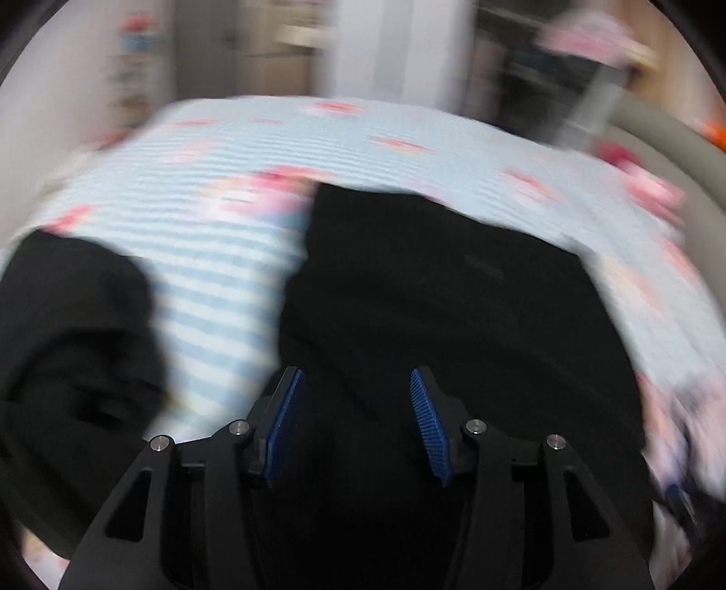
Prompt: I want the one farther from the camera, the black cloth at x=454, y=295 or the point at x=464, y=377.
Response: The black cloth at x=454, y=295

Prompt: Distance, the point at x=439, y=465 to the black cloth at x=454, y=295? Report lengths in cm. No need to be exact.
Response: 13 centimeters

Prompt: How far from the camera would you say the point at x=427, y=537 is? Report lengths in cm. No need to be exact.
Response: 9 centimeters

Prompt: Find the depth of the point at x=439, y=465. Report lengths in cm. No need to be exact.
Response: 7 centimeters

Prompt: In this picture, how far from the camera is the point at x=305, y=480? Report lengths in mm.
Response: 110 millimeters

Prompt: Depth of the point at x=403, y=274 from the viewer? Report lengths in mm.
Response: 191 millimeters

